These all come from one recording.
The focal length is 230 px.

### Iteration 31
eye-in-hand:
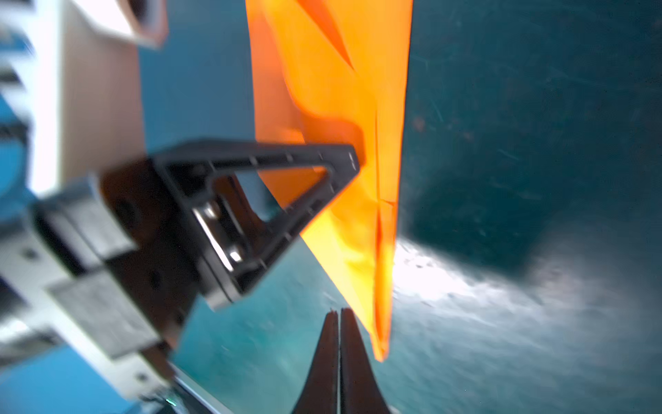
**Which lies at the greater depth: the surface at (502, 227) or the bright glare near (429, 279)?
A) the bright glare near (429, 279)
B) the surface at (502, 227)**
A

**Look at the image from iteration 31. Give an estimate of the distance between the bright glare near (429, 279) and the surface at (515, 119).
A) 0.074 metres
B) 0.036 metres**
A

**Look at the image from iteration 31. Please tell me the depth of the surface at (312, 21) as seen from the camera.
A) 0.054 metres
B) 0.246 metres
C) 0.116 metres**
C


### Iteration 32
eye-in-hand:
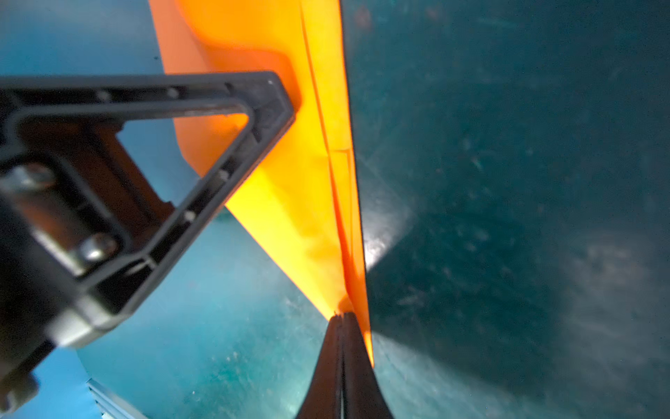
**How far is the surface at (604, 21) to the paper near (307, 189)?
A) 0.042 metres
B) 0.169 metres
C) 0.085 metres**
C

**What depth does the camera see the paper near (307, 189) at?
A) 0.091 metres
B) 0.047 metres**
A

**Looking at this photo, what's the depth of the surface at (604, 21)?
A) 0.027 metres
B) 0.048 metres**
B

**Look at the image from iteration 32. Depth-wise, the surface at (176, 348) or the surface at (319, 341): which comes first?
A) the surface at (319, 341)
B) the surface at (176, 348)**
A

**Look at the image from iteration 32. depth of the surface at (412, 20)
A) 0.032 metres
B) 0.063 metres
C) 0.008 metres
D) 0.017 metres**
B

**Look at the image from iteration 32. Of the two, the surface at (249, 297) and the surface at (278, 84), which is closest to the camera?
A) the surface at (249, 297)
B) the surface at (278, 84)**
B

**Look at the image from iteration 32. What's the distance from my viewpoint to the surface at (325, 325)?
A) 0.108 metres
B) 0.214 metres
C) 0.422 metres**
A

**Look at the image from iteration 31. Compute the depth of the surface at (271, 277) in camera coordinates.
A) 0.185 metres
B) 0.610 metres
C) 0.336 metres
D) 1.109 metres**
A

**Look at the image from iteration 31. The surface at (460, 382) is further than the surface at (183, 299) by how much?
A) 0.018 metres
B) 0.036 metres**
B

